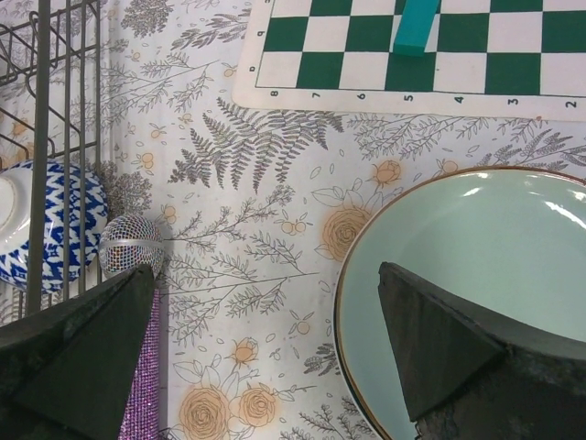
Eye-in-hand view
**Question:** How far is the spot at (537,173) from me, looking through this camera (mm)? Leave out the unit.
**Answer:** 258

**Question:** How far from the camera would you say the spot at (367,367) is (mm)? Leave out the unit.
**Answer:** 254

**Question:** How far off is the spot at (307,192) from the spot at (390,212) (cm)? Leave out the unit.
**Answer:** 7.3

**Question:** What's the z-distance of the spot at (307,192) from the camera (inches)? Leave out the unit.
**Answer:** 12.5

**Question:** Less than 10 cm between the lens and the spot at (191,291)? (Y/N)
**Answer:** N.

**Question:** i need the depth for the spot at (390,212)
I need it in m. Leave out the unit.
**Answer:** 0.271

